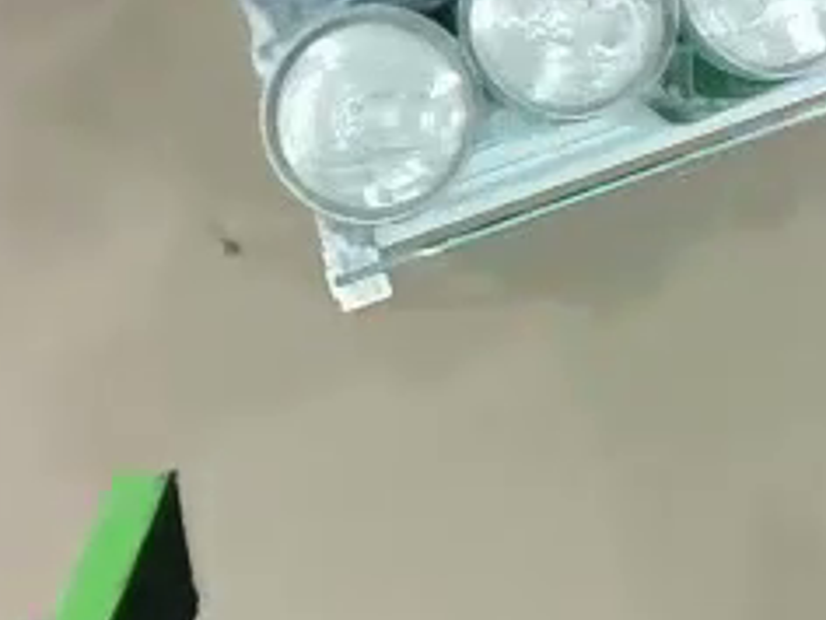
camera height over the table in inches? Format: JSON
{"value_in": 17.3}
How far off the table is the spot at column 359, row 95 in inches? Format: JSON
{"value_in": 5.5}
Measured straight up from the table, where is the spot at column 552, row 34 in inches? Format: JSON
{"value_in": 5.5}
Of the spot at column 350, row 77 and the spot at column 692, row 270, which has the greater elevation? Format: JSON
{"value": "spot at column 350, row 77"}
